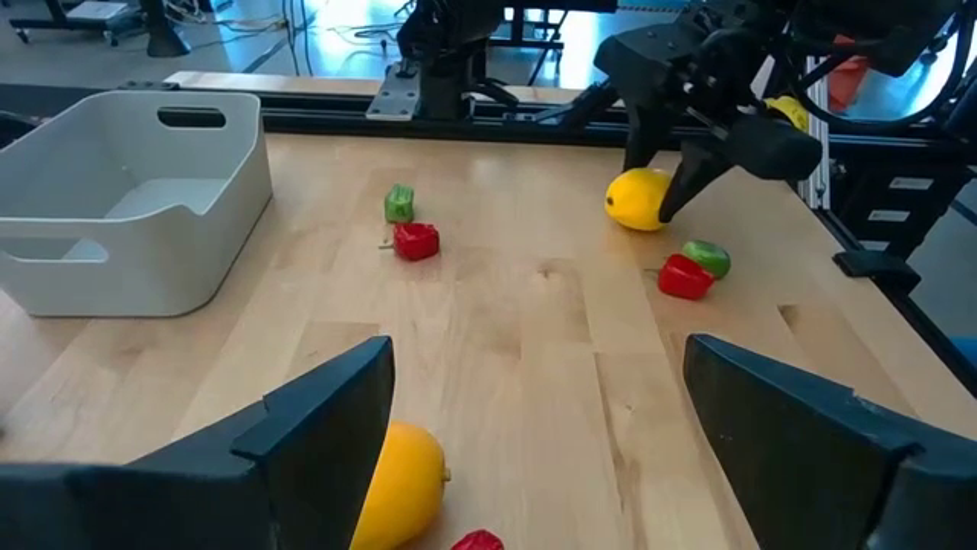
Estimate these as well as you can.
The horizontal offset in the image from the tool tip to the fruit is 107 millimeters to the right.
